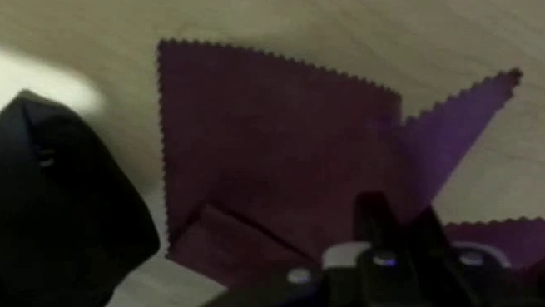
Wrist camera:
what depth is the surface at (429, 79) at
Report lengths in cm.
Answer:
It's about 21.5 cm away.
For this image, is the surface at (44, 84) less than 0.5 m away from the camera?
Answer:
yes
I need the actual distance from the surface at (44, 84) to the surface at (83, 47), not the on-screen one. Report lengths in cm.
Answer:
Somewhere around 2.1 cm.
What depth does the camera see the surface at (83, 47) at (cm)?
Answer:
It's 21.2 cm away.
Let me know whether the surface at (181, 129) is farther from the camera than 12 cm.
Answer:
yes
